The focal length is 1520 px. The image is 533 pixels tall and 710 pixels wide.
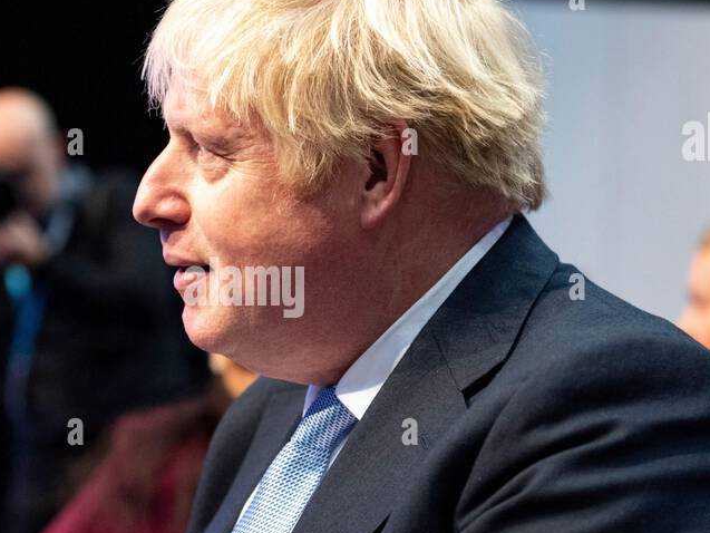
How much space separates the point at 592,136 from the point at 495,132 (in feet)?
10.4

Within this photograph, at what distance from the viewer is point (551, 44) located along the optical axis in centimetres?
456

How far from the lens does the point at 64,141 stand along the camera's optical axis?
545 centimetres

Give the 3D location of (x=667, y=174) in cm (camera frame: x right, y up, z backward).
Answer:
(89, 26, -445)

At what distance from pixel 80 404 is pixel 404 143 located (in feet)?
8.76

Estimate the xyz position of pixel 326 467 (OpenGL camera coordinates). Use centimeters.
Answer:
(-3, -20, -152)

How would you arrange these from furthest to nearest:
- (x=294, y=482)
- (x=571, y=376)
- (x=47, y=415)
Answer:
1. (x=47, y=415)
2. (x=294, y=482)
3. (x=571, y=376)

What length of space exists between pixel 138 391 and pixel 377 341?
2559 millimetres

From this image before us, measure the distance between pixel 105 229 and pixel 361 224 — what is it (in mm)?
2742

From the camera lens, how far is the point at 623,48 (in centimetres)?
452

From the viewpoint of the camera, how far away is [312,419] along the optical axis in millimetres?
1559

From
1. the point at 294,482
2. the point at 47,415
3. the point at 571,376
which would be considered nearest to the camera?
the point at 571,376

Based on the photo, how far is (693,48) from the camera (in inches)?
174

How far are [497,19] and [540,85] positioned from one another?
0.09 m

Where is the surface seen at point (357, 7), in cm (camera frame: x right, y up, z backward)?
(0, 25, -150)

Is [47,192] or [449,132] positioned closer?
[449,132]

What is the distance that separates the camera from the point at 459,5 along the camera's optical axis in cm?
155

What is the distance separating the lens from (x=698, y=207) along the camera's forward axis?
4387 millimetres

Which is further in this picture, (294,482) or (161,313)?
(161,313)

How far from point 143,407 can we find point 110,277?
1.18ft

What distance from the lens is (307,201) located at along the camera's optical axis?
148 centimetres

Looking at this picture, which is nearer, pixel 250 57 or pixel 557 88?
pixel 250 57

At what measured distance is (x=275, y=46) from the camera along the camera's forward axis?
147cm
